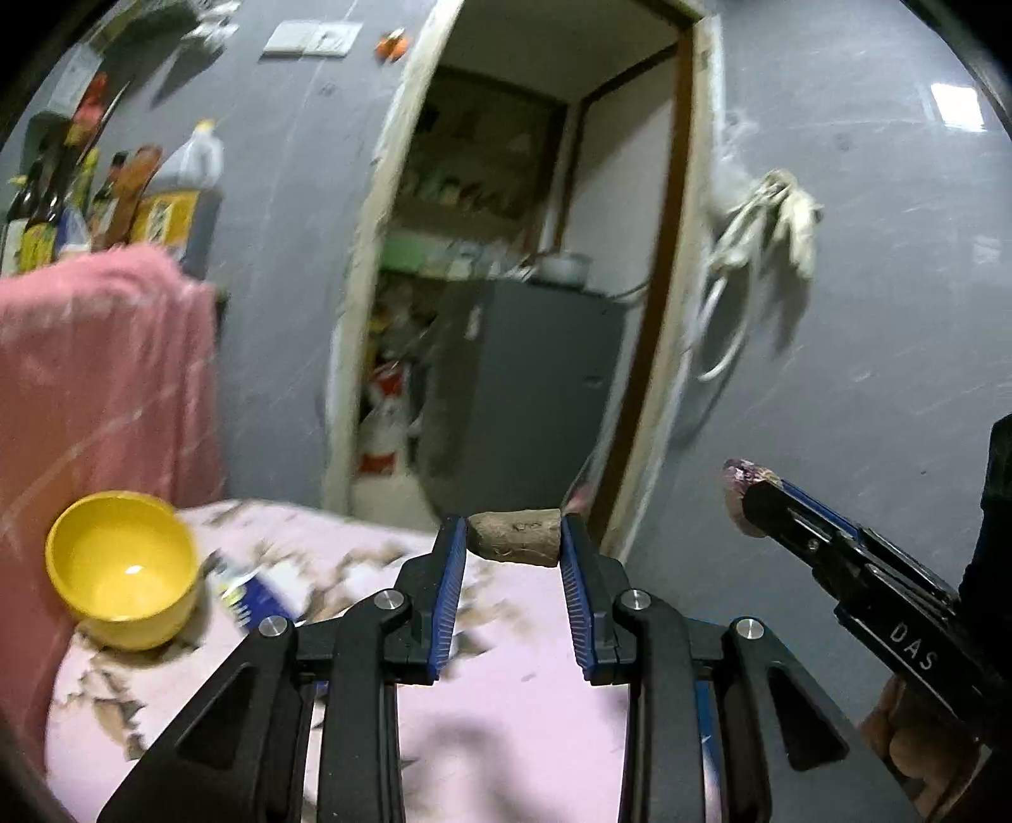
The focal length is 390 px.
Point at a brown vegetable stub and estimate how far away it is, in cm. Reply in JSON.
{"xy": [516, 537], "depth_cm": 11.9}
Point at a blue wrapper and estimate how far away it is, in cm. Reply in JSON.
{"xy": [253, 592], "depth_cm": 23.7}
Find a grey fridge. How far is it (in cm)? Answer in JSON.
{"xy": [525, 393], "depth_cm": 116.1}
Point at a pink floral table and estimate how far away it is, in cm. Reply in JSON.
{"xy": [506, 691], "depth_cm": 22.7}
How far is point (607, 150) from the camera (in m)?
1.383
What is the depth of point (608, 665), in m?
0.066
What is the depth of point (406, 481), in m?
1.593
